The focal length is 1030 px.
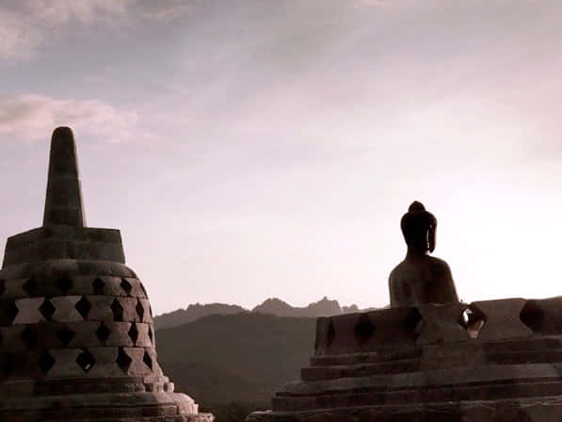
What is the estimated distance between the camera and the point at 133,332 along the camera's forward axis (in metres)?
11.2

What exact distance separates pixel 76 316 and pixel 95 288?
1.29 feet

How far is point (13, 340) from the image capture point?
10.7 metres

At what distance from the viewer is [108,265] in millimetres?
11344

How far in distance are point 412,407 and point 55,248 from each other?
572 cm

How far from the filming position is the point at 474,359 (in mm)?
6955

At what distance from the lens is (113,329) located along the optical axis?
1099cm

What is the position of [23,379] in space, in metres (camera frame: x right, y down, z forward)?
(-2.67, 1.75, 10.46)

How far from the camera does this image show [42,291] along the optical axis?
1082cm

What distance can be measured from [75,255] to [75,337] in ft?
3.25

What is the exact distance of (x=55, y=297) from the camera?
1082 cm

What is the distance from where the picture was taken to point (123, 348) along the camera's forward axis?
11043 millimetres

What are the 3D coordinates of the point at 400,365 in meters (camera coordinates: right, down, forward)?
(0.78, 1.03, 7.02)

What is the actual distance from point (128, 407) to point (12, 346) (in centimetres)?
140

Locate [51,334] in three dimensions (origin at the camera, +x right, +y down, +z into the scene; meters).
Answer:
(-2.41, 1.31, 10.67)

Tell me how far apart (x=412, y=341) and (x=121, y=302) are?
4810 millimetres

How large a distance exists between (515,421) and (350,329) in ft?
4.45

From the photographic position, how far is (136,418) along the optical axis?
10401 millimetres
